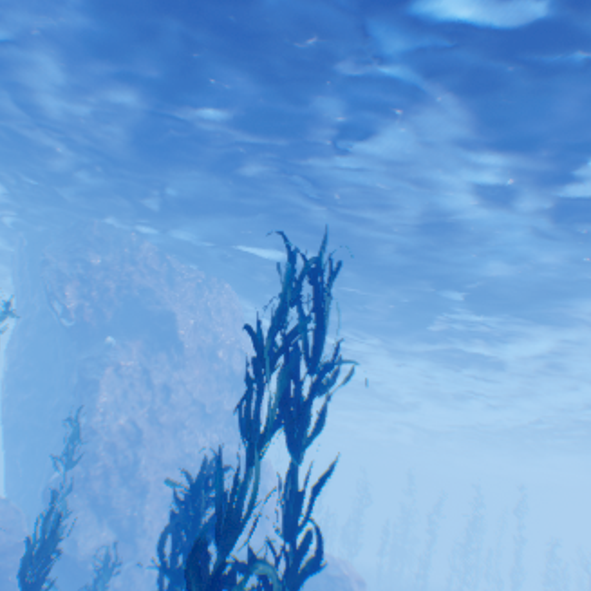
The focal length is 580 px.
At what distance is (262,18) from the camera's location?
10467 millimetres

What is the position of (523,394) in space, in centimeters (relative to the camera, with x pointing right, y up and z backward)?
(1260, -551, -3361)

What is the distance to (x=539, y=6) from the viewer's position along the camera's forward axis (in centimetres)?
926

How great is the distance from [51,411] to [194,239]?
30.9ft

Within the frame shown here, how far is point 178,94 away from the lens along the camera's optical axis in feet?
43.0

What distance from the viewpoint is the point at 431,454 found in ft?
237

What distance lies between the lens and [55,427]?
22.7 meters

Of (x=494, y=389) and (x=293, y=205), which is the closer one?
(x=293, y=205)

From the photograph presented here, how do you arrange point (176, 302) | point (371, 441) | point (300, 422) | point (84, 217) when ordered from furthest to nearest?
1. point (371, 441)
2. point (176, 302)
3. point (84, 217)
4. point (300, 422)

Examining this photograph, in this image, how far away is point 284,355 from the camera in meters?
6.78

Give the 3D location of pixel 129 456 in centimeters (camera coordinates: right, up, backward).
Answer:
(-564, -536, -1913)

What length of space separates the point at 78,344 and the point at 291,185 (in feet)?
36.0

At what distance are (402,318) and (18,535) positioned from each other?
16.5m

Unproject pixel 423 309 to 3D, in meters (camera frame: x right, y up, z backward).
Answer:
(5.03, -0.54, -23.63)

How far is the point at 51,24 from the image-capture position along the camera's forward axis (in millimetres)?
11592

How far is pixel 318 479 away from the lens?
21.7 ft

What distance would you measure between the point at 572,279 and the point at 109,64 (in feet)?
47.8

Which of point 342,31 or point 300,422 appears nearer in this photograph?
point 300,422

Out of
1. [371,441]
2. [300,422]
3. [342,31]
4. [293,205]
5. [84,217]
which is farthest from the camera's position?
[371,441]

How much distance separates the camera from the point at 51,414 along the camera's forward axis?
23.0 m

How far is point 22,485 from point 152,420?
8420 mm

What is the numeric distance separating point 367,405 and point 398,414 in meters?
2.96

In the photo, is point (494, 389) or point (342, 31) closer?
point (342, 31)
